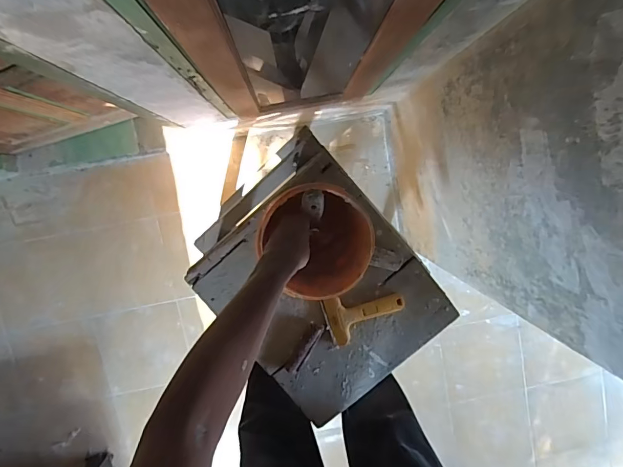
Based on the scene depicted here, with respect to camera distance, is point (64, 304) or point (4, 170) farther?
point (64, 304)

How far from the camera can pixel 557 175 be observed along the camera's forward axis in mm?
711

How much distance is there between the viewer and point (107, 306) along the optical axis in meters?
1.85

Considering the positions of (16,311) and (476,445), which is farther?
(476,445)

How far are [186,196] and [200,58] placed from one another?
47.21 inches

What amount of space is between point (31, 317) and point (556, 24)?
84.27 inches

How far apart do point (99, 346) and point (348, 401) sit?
1493 mm

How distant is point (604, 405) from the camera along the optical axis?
2042 mm

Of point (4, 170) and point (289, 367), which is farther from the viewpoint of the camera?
point (4, 170)

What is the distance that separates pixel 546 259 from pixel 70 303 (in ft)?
6.18

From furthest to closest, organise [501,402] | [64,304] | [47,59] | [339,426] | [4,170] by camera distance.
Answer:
[501,402] → [64,304] → [4,170] → [339,426] → [47,59]

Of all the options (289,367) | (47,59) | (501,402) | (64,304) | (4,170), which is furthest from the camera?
(501,402)

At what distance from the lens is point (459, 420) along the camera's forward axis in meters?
2.04

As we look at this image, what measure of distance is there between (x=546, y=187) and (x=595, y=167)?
0.13 meters

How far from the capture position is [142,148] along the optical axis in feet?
5.72

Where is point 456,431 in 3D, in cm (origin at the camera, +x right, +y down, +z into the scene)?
(72.7, 99.2, 204.4)

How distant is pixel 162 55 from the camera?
64.4cm

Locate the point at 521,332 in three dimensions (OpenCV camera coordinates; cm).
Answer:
(99.1, 46.7, 192.5)

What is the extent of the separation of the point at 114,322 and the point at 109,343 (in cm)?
9.7

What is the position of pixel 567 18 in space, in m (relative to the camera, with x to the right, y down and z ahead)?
(0.387, -0.325, 0.617)

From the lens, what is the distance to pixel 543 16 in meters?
0.67

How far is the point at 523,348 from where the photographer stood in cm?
195.2

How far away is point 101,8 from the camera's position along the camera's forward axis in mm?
465
